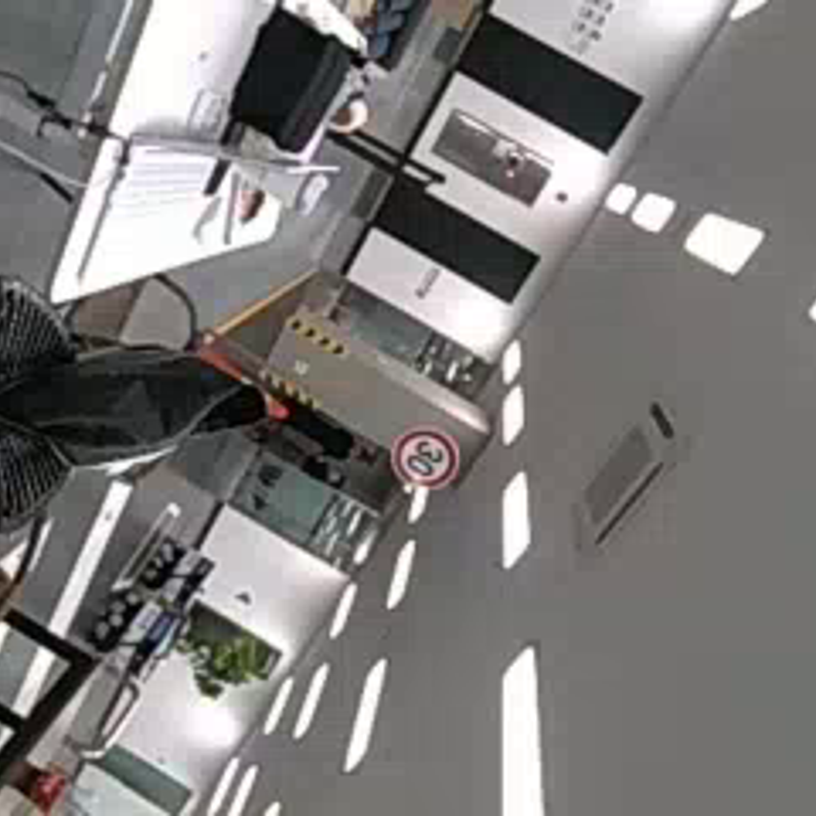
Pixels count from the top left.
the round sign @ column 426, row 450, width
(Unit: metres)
0.460 metres
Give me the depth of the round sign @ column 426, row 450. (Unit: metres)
5.276 metres
